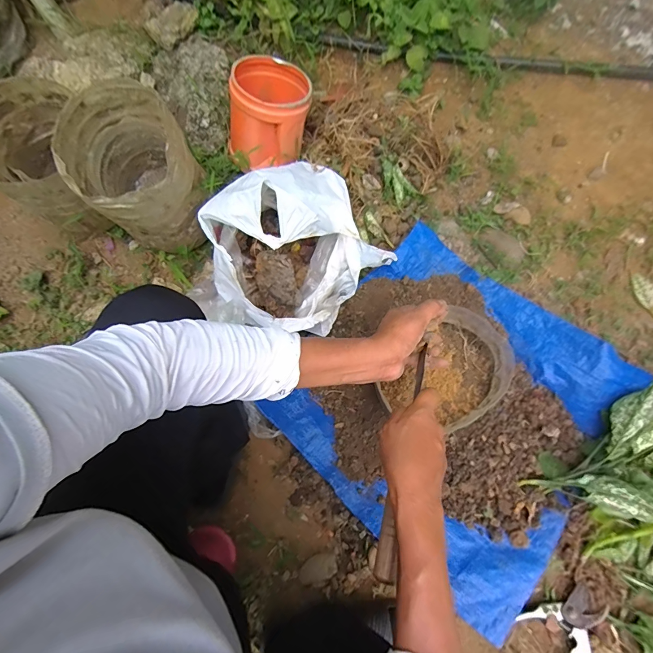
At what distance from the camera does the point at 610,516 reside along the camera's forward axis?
57.8 centimetres

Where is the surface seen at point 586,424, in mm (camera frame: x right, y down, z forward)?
(468, 176, 643)

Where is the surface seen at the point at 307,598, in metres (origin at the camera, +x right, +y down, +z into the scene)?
(-0.032, 0.466, 0.612)

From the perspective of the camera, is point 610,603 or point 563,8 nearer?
point 610,603

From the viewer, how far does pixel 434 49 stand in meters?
0.768

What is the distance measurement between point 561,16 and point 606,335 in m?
0.716

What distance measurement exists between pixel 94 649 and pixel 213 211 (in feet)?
1.791

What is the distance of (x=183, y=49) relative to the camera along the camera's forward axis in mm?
809

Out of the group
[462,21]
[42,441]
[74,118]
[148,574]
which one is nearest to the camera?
[42,441]

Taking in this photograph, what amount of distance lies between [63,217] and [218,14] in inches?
22.78

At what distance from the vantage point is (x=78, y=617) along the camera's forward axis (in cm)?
16.6

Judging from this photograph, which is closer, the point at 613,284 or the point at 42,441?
the point at 42,441

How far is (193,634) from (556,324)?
0.700 metres

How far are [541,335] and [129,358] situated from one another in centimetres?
68.3

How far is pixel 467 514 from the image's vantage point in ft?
2.059

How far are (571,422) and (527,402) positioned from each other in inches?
3.06

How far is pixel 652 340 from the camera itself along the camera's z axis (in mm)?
659

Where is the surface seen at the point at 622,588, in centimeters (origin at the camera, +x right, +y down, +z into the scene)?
(48.4, 42.9, 58.4)

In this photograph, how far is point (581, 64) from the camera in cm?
74.1

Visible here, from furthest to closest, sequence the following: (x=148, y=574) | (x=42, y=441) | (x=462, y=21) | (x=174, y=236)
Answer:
(x=462, y=21)
(x=174, y=236)
(x=148, y=574)
(x=42, y=441)

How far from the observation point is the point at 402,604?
0.282 meters

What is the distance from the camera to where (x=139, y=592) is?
19.7 centimetres
